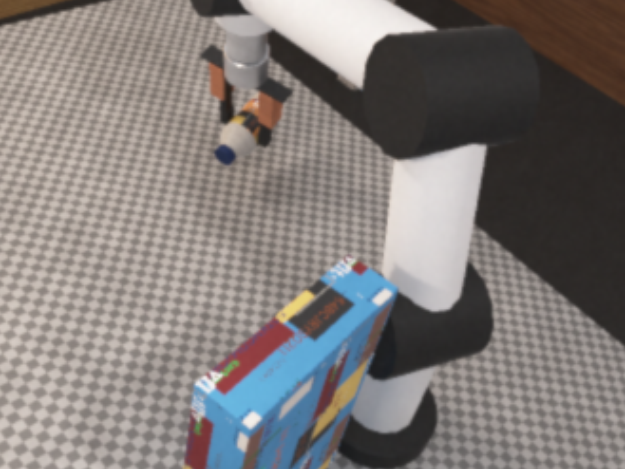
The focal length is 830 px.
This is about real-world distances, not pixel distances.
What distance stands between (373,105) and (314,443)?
0.336 meters

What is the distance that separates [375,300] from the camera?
28.65 inches

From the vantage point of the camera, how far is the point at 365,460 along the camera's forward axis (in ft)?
3.096

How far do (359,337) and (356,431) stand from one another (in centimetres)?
25.8

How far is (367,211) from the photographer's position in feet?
4.189

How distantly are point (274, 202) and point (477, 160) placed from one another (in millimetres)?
541

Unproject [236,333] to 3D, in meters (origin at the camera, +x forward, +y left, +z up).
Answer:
(1.064, 0.097, -0.127)

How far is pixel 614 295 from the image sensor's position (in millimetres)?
2550

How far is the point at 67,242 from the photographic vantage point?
3.685ft

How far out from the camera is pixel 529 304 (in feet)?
3.924

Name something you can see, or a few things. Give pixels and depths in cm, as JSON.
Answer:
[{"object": "bottle", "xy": [240, 133], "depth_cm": 119.4}, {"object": "box", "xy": [274, 416], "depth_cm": 64.8}]

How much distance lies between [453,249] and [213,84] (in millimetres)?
509

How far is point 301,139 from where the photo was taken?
1.374 metres

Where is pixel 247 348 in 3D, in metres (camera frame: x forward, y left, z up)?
(0.666, 0.052, -0.092)

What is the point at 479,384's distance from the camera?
1.074m
